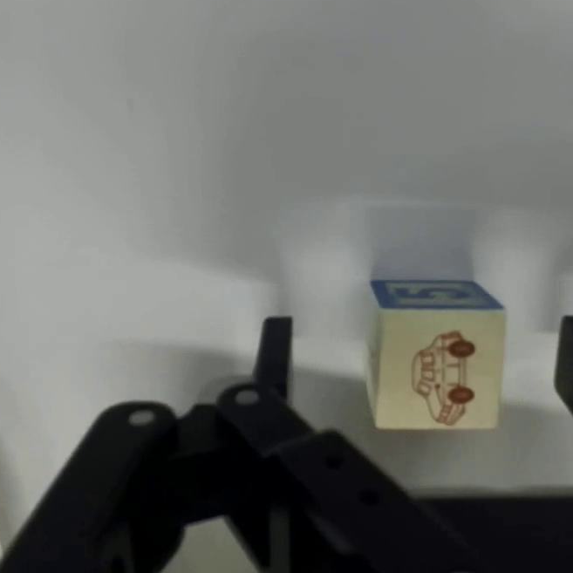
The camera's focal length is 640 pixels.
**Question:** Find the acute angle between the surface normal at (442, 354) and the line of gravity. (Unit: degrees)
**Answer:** 3

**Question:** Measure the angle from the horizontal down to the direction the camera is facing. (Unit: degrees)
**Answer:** 74

